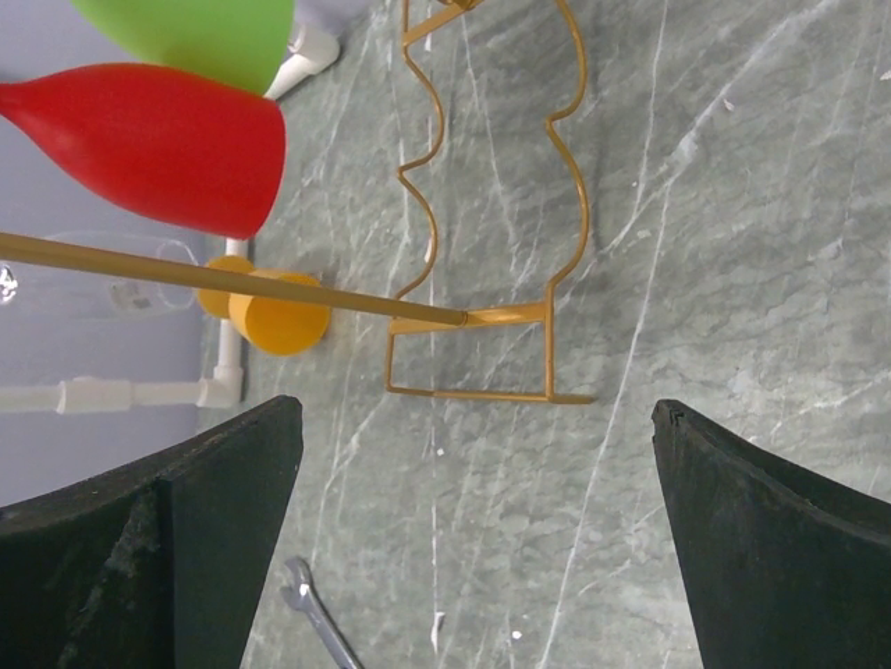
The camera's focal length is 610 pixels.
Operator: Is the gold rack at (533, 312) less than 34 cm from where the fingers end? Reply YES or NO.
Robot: YES
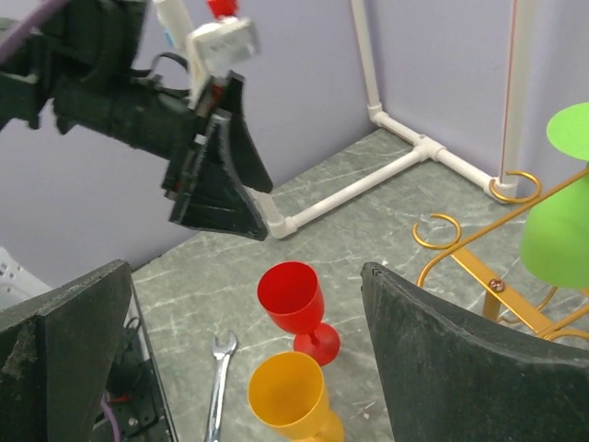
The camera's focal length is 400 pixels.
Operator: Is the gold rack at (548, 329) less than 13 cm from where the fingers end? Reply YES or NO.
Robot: NO
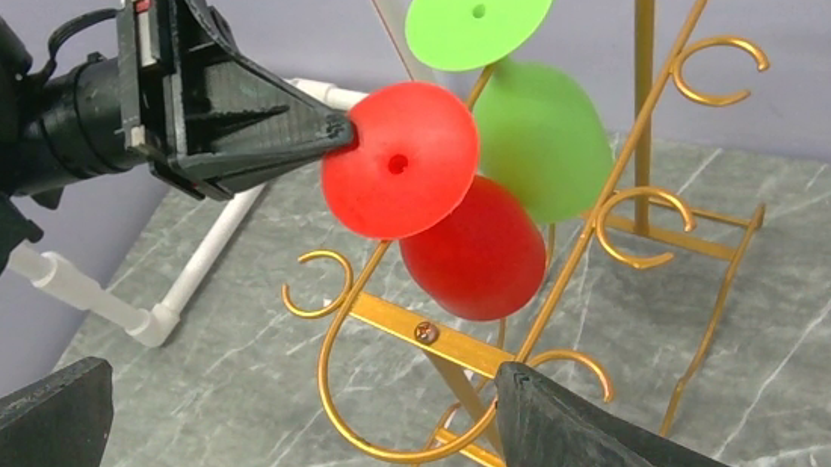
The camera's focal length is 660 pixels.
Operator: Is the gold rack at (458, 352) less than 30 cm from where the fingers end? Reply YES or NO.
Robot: YES
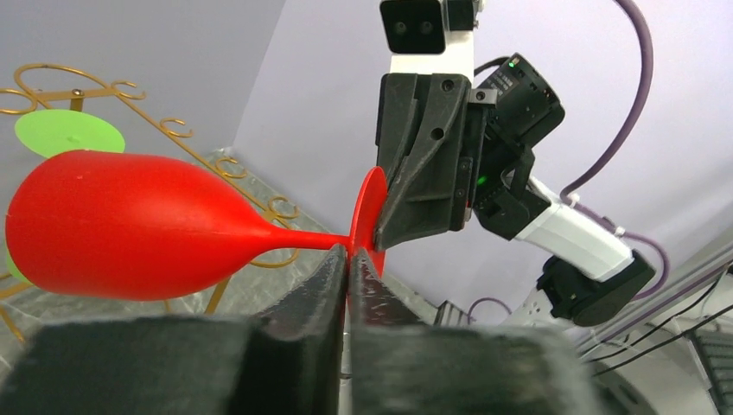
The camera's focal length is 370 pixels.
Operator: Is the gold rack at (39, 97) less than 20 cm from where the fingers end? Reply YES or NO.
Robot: NO
